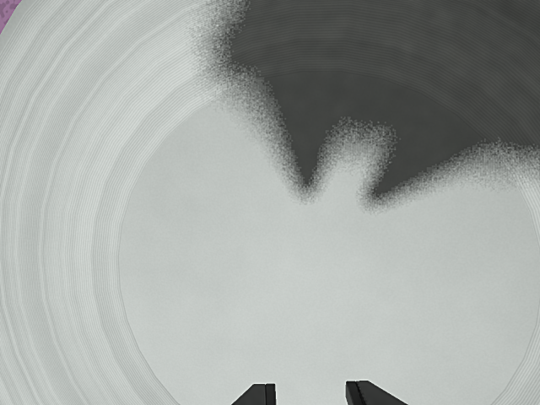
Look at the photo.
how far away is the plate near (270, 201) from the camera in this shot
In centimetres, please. 14.3 centimetres
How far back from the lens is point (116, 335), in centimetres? 16.1 centimetres
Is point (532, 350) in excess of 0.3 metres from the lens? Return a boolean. false
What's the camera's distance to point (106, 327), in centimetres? 16.0 centimetres
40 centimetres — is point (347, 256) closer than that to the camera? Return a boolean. true
